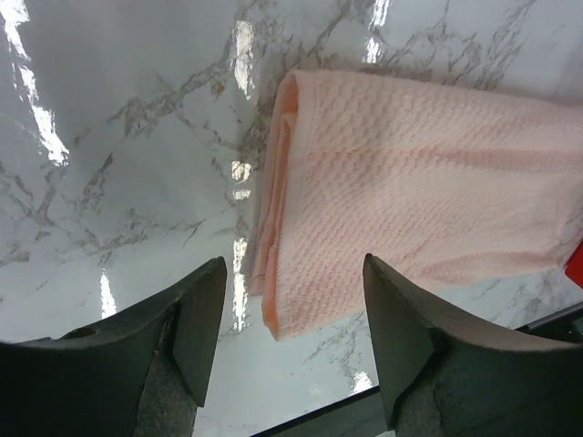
Q: From the viewpoint of this shot, is pixel x=148, y=199 under 6 centimetres away?
A: No.
Q: Give the depth of pixel x=393, y=34 relative to the camera. Give it in cm. Leave out the unit.
A: 14.6
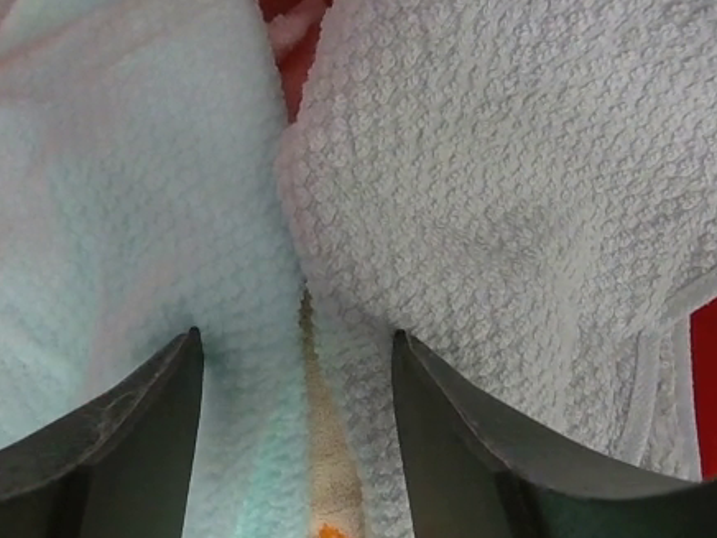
Q: From the viewpoint of this shot, is pixel x=707, y=339 under 40 centimetres away?
A: Yes.
Q: Give the depth of pixel x=32, y=410 relative to the camera. Give it in cm. Leave out the unit.
A: 15.6
